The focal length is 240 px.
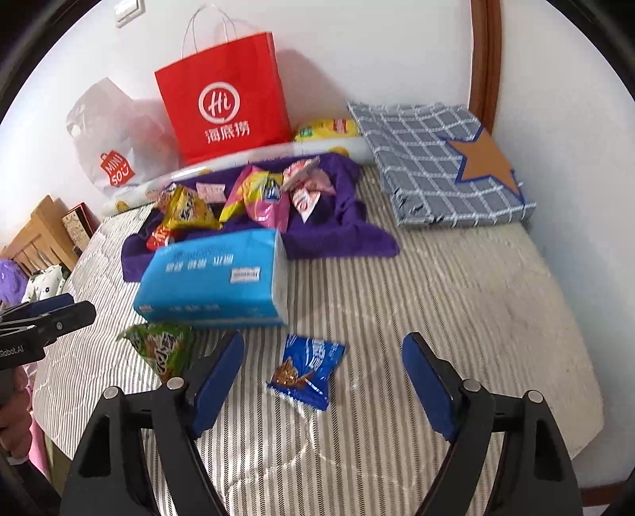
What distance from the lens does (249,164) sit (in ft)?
1.282

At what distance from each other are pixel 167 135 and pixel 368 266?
20.49 inches

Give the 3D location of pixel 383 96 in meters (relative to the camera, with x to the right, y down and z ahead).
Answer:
(0.139, -0.393, 0.442)

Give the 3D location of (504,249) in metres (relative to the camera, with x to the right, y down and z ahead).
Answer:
(0.252, -0.028, 0.269)

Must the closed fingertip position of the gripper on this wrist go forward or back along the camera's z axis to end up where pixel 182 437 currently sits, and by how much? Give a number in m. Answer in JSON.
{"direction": "back", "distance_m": 0.083}

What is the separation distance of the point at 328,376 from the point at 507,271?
0.825 ft

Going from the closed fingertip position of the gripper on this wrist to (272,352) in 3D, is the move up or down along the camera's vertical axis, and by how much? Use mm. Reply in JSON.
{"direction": "down", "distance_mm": 40}

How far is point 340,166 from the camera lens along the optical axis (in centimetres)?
35.1

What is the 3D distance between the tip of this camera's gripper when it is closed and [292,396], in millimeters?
77

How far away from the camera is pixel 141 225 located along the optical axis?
38.6 centimetres

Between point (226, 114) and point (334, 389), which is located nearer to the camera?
point (334, 389)

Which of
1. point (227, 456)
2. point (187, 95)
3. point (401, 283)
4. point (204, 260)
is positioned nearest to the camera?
point (227, 456)

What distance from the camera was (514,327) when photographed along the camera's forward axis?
19.8 centimetres

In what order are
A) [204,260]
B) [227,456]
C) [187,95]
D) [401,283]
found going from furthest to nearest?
[187,95], [401,283], [204,260], [227,456]

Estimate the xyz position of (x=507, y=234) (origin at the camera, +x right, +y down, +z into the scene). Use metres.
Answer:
(0.277, -0.051, 0.285)

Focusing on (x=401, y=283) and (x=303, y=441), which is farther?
(x=401, y=283)

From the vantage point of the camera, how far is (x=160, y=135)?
39.1 cm

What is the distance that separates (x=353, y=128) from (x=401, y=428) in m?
0.510

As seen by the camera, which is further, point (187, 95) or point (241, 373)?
point (187, 95)

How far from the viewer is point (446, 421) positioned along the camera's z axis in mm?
61

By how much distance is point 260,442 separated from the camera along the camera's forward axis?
16.0 centimetres

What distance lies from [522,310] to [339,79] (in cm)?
54.0

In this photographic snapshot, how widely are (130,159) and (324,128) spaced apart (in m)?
0.424

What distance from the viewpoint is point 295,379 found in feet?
0.587

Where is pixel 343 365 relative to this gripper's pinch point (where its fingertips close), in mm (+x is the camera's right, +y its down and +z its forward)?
(17, 47, 71)

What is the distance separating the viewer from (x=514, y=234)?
284mm

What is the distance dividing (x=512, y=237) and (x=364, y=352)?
11.21 inches
